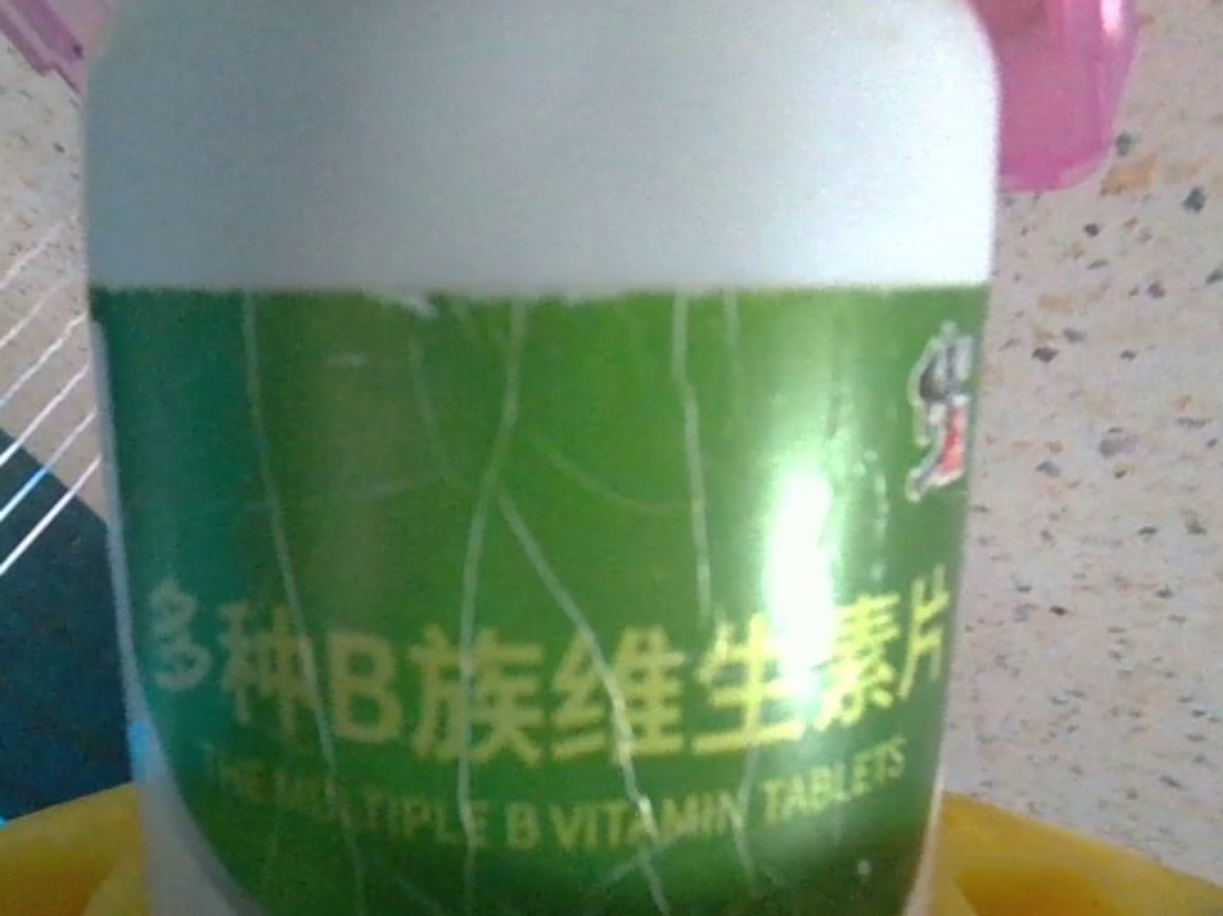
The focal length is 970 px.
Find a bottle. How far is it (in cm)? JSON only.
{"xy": [542, 199], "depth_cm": 4.6}
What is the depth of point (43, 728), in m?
0.480
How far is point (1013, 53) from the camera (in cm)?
8.8
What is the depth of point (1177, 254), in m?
0.096
